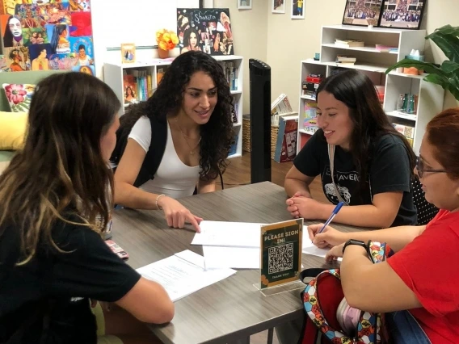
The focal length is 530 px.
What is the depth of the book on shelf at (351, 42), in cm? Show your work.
Endpoints: (334, 42), (364, 44)
Physical size ≈ 24.8 cm
Apparent size = √((364 - 334)² + (44 - 42)²) = 30 px
Depth = focal length × physical size / apparent size = 530 × 24.8 / 30 = 438.1 cm
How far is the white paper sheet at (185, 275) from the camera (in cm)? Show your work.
Endpoints: (136, 269), (236, 272)
Physical size ≈ 26.1 cm
Apparent size = √((236 - 136)² + (272 - 269)²) = 100 px
Depth = focal length × physical size / apparent size = 530 × 26.1 / 100 = 138.3 cm
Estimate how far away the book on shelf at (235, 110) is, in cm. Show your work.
Endpoints: (235, 101), (234, 123)
Physical size ≈ 21.0 cm
Apparent size = √((235 - 234)² + (123 - 101)²) = 22 px
Depth = focal length × physical size / apparent size = 530 × 21.0 / 22 = 505.9 cm
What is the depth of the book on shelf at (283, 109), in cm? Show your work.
Endpoints: (278, 96), (277, 125)
Physical size ≈ 28.3 cm
Apparent size = √((278 - 277)² + (125 - 96)²) = 29 px
Depth = focal length × physical size / apparent size = 530 × 28.3 / 29 = 517.2 cm
